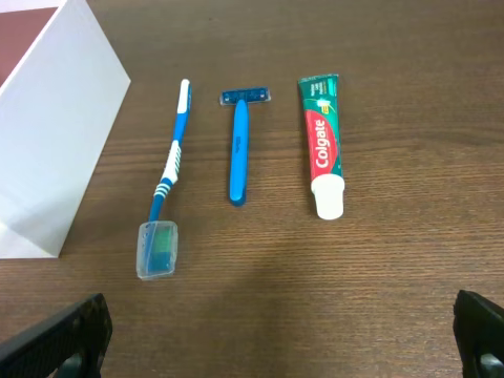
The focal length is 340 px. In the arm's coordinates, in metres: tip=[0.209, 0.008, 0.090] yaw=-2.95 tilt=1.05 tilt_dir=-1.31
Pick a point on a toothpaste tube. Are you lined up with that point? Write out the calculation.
Toothpaste tube: pixel (316, 87)
Where the gripper would land, going straight down: (297, 368)
Gap right in the image ≈ 0.024 m
Gap up in the image ≈ 0.205 m
Image right, in the arm's axes = (cos(yaw), sin(yaw)) = (cos(-2.95), sin(-2.95)) = (-0.982, -0.190)
Image up, in the arm's axes = (-sin(yaw), cos(yaw)) = (0.190, -0.982)
Move = gap right × image right + gap up × image up = 0.024 × (-0.982, -0.190) + 0.205 × (0.190, -0.982) = (0.015, -0.206) m
Target = tip + move = (0.209, 0.008) + (0.015, -0.206) = (0.224, -0.198) m
Length of the move = √(0.015² + (-0.206)²) = 0.207 m
Lined up (within 0.02 m)? 0.207 ≥ 0.02, so no
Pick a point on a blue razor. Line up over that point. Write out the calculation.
Blue razor: pixel (239, 98)
Where the gripper would land, going straight down: (297, 368)
Gap right in the image ≈ -0.043 m
Gap up in the image ≈ 0.211 m
Image right, in the arm's axes = (cos(yaw), sin(yaw)) = (cos(-2.95), sin(-2.95)) = (-0.982, -0.190)
Image up, in the arm's axes = (-sin(yaw), cos(yaw)) = (0.190, -0.982)
Move = gap right × image right + gap up × image up = -0.043 × (-0.982, -0.190) + 0.211 × (0.190, -0.982) = (0.082, -0.199) m
Target = tip + move = (0.209, 0.008) + (0.082, -0.199) = (0.291, -0.191) m
Length of the move = √(0.082² + (-0.199)²) = 0.215 m
Lined up to begin with (within 0.02 m)? 0.215 ≥ 0.02, so no
